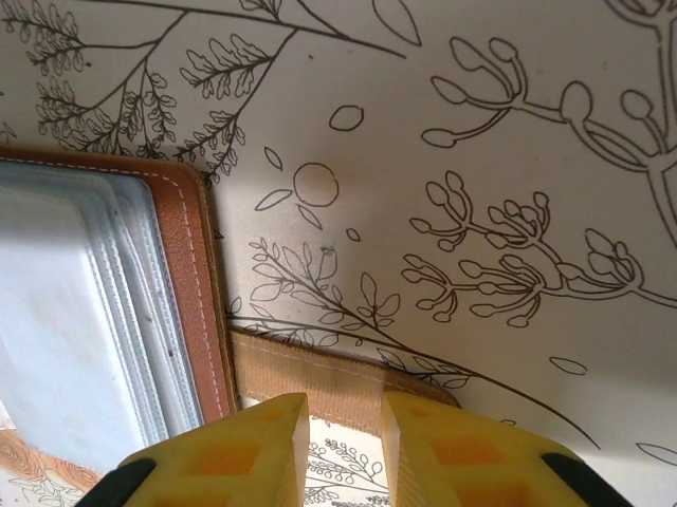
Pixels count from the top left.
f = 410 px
**Question:** Estimate the true distance between the surface at (x=551, y=302) and the table near (x=497, y=137). (Unit: centimeters) Number only.
**Answer:** 3.1

**Question:** How much distance separates the camera from the table near (x=497, y=137) (centimeters)? Number only.
**Answer:** 6.4

**Question:** The card holder near (x=199, y=301) from the surface at (x=150, y=302), distance (centimeters)? Number only.
**Answer:** 1.2

